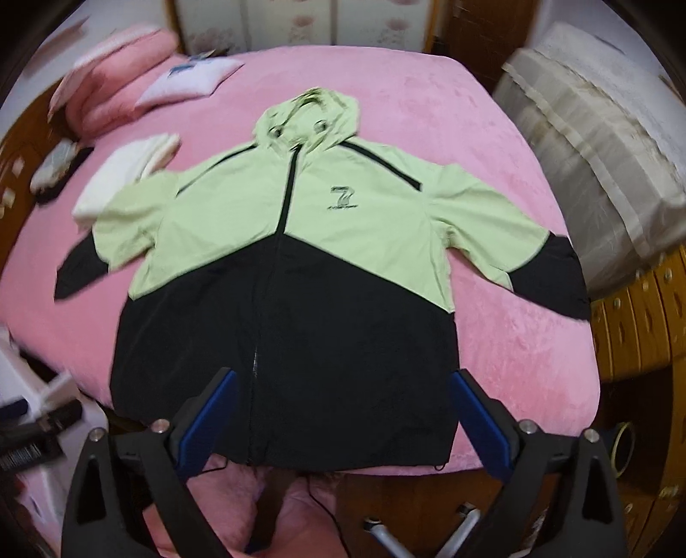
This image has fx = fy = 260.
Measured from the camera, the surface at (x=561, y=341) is 35.4 cm away.
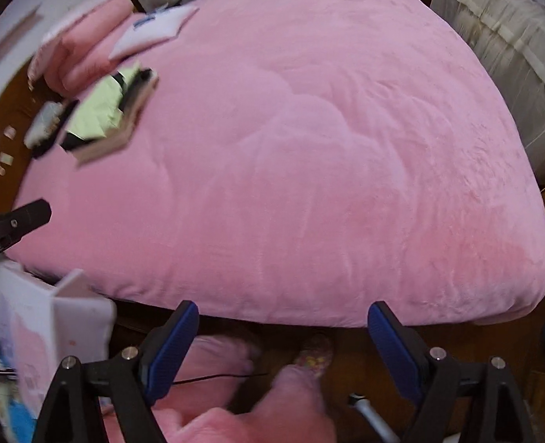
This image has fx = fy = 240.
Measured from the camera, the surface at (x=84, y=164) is 57.5 cm away.
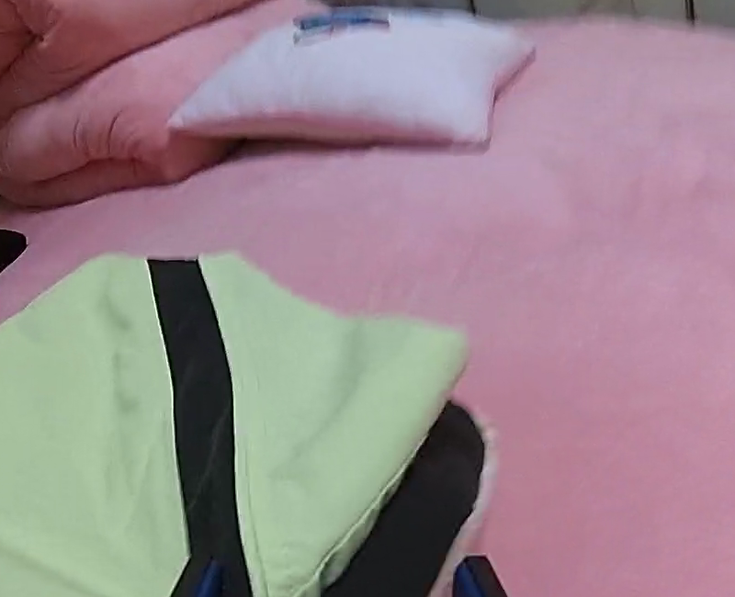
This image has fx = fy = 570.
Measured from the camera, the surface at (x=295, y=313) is 22.2 cm away.
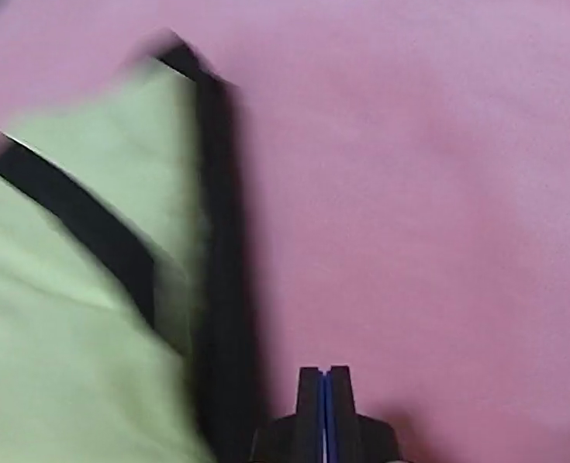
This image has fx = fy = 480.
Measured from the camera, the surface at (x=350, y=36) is 18.8 cm away.
